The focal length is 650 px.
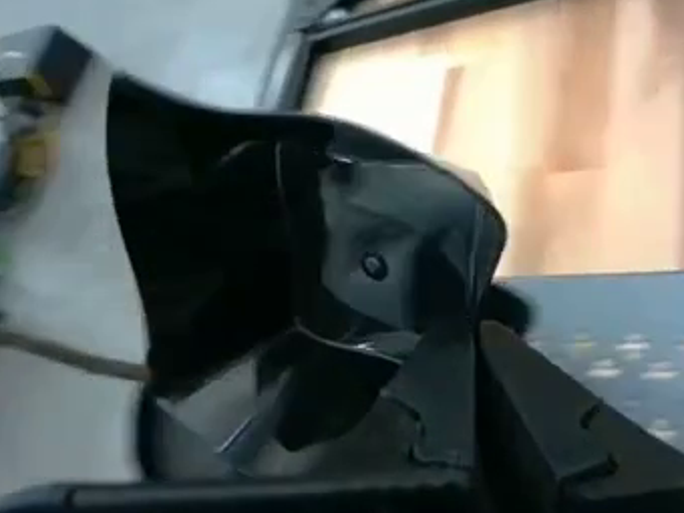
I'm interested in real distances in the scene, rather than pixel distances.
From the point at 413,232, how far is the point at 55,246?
100.25 inches

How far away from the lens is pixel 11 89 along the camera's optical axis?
2.916 metres

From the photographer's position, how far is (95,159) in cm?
256.6

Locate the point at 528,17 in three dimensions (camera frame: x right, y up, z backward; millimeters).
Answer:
(138, 177, -462)

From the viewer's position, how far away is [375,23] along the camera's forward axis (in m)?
0.538

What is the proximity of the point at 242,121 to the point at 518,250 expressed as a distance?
289mm

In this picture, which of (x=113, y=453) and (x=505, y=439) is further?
(x=113, y=453)

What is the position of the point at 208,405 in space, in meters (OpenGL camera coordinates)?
(-0.030, -0.034, -0.157)

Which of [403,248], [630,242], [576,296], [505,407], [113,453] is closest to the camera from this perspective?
[505,407]

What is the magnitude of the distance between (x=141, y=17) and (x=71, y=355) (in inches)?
113.79

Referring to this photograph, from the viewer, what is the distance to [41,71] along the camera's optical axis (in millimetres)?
2828

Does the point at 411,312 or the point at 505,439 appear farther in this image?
the point at 411,312

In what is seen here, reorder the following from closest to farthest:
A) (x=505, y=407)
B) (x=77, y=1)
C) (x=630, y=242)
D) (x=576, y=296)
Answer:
(x=505, y=407) → (x=576, y=296) → (x=630, y=242) → (x=77, y=1)

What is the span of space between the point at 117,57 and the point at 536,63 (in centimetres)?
272.9

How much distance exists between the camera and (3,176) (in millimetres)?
2794

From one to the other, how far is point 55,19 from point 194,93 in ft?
4.657

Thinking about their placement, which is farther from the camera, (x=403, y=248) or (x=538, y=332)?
(x=538, y=332)

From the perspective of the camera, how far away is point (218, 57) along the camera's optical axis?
239.8 cm

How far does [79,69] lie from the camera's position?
2933 mm

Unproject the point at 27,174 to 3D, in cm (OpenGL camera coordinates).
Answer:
(-126.7, 33.9, -279.8)

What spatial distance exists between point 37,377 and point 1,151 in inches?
44.14

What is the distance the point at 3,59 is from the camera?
3.008 metres

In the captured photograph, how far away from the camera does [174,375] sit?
6.26 inches
